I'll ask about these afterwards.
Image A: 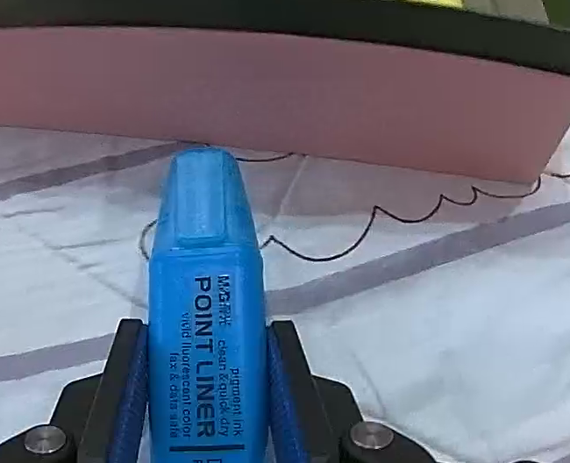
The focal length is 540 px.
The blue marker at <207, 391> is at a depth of 10.7 cm.
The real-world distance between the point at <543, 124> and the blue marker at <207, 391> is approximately 11.1 cm.
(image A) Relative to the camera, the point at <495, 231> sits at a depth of 15.0 cm.
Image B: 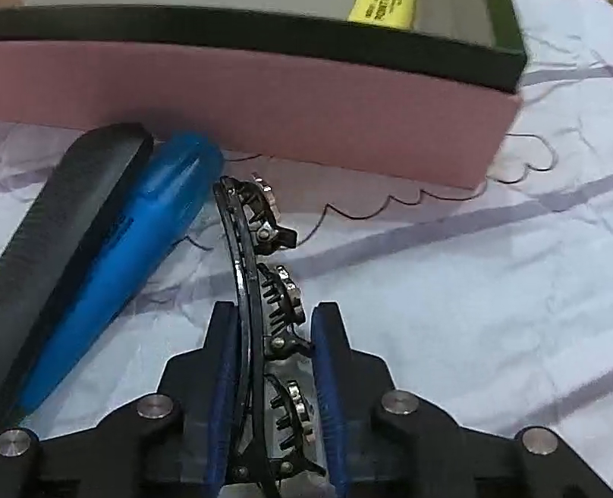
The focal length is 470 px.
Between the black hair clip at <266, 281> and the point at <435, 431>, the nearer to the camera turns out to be the point at <435, 431>.
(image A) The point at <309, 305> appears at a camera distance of 14.0 cm.
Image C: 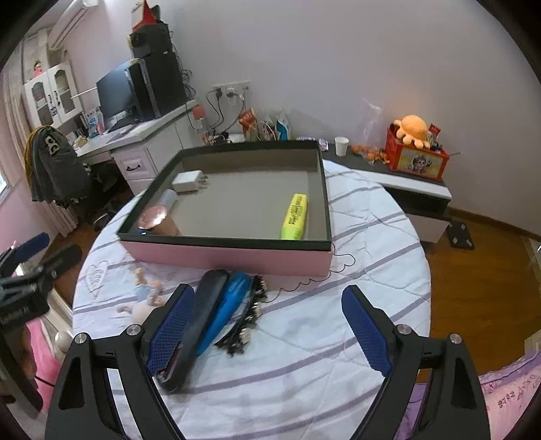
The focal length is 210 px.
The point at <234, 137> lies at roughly 117.4 cm from the camera.
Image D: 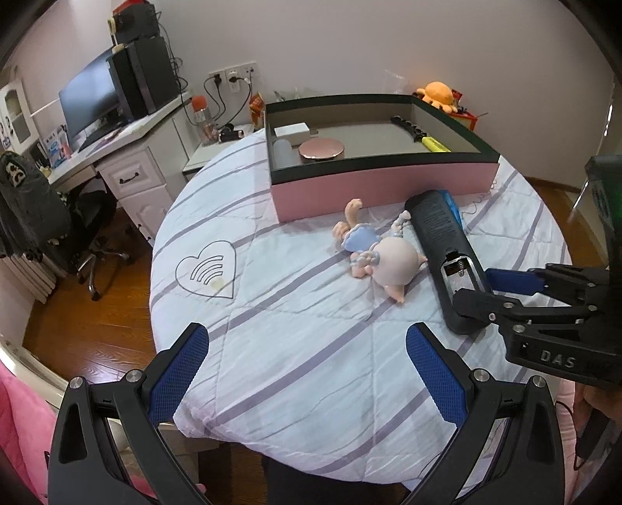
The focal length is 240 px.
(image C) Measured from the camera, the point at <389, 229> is 25.7 cm away.
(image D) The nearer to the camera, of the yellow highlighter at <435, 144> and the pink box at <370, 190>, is the pink box.
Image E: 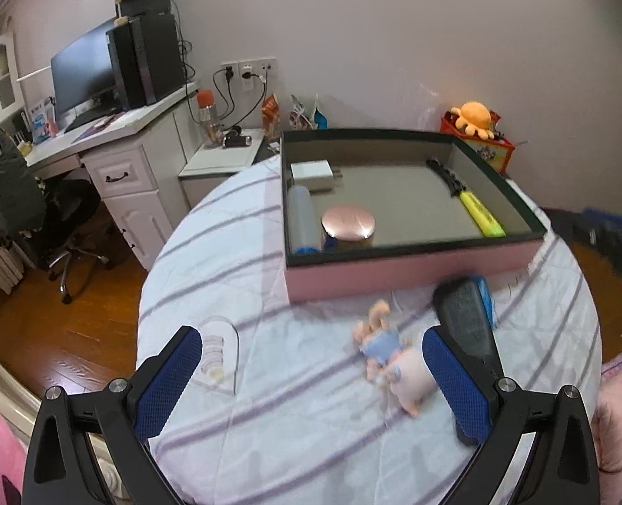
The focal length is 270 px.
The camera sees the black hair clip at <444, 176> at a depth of 35.1 cm.
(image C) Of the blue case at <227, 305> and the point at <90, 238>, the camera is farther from the point at <90, 238>.
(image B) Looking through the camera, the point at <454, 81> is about 11.9 cm away.
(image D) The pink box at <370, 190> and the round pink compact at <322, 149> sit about 6.2 cm from each other.
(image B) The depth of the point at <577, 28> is 20.5 cm.
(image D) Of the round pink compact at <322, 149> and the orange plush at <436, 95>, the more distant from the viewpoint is the orange plush.
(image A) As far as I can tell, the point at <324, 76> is 13.5 cm from the camera.
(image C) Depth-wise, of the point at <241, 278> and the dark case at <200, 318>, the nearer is the dark case at <200, 318>.
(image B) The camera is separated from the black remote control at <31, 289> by 11.4 cm.
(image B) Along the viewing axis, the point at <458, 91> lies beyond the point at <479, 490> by 5.2 cm.
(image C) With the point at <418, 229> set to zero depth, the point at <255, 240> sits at -71.1 cm.
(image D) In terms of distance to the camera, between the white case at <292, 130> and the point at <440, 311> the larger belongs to the white case at <292, 130>.
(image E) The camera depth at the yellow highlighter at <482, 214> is 28.4 cm.
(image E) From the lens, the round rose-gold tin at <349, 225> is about 21.6 cm away.
